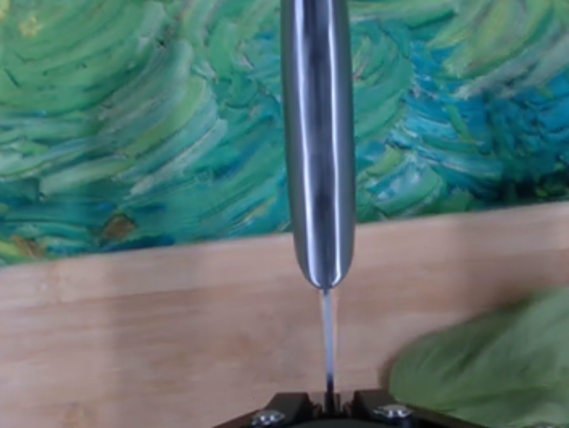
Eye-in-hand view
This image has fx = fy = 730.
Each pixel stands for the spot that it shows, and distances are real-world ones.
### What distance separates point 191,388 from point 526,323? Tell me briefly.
I get 13.1 centimetres.

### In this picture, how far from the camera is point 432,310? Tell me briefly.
28.2 centimetres, roughly.

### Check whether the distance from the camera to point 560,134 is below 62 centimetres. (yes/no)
Yes

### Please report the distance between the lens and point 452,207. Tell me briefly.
That's 30.2 centimetres.

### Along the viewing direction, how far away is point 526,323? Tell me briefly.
Maybe 26.8 centimetres.

